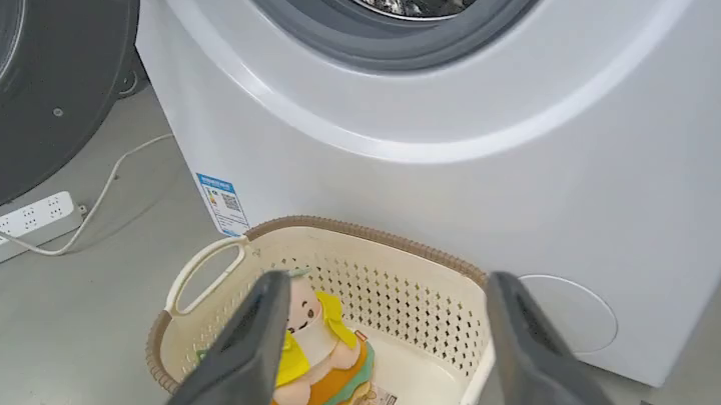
What's the z-distance of point (253,122) from the camera?
Answer: 54.5 centimeters
From this vantage point, how far off is point (63,189)?
Answer: 98.9 centimeters
Find the depth of point (566,229).
Answer: 40.8 centimeters
Say the depth of point (642,59).
Answer: 30.7 centimeters
